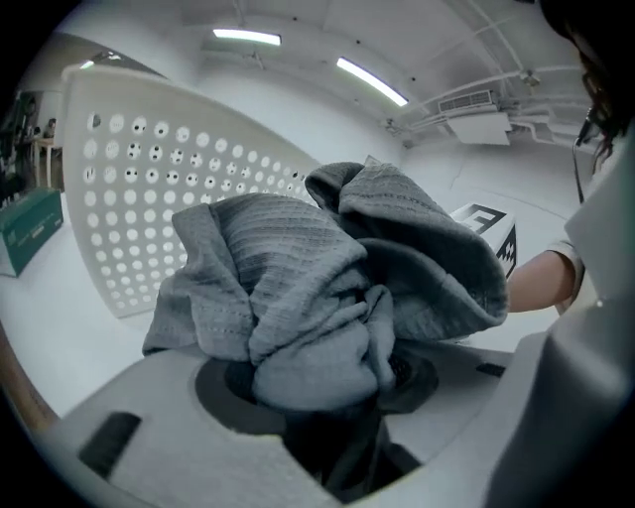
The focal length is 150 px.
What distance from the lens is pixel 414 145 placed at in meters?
2.98

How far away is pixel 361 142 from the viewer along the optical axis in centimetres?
312.9

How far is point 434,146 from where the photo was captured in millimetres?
2366

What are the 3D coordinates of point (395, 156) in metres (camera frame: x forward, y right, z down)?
(3.328, 2.108, -2.591)

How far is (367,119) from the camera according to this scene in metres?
2.83

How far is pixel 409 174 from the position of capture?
302.8 cm

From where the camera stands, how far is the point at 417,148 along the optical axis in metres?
2.90

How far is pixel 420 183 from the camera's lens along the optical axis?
263.6 centimetres

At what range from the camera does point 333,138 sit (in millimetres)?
3045

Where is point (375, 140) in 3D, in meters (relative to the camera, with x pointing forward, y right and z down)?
(3.112, 1.486, -2.844)

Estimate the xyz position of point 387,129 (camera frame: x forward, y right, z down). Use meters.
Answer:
(2.921, 1.780, -3.109)

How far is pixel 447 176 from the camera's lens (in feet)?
6.57
